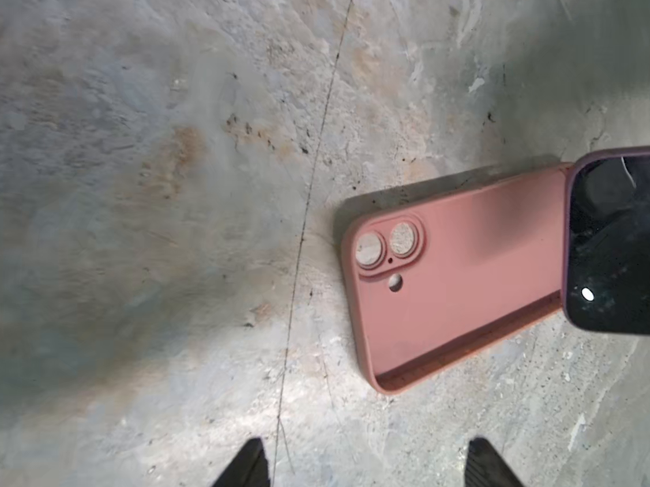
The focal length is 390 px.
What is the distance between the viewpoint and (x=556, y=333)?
216 mm

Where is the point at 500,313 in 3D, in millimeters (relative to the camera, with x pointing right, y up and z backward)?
(93, -35, -198)

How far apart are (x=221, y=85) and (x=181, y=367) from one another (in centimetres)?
9.6

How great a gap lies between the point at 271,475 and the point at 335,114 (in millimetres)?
139

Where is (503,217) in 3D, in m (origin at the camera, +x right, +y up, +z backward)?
(0.093, 0.012, -0.193)

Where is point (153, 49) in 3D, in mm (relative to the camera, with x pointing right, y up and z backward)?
(-56, 60, -135)

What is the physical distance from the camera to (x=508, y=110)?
0.191 meters

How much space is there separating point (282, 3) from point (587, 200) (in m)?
0.132

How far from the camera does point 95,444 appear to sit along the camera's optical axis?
0.138m

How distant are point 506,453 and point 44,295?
0.223 meters

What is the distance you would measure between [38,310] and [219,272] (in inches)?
2.10

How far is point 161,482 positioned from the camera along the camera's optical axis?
146 millimetres

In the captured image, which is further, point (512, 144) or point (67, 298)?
point (512, 144)

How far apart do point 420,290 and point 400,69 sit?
94mm

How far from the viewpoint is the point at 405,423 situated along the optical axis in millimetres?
182

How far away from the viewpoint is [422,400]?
7.28 inches

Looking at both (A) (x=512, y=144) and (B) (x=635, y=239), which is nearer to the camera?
(B) (x=635, y=239)

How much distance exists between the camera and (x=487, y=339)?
0.628 ft

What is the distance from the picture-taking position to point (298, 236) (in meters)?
0.157

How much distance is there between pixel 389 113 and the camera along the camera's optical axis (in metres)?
0.167
